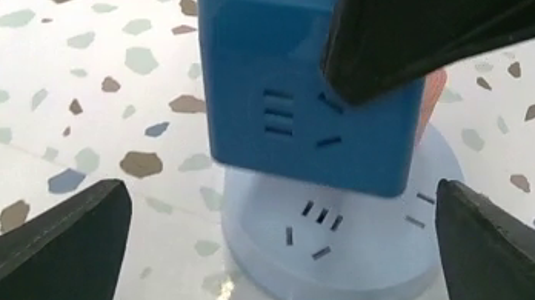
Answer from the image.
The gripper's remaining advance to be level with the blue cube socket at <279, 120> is 0.02 m.
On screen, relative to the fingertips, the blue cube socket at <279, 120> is higher.
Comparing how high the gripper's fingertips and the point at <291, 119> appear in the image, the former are lower.
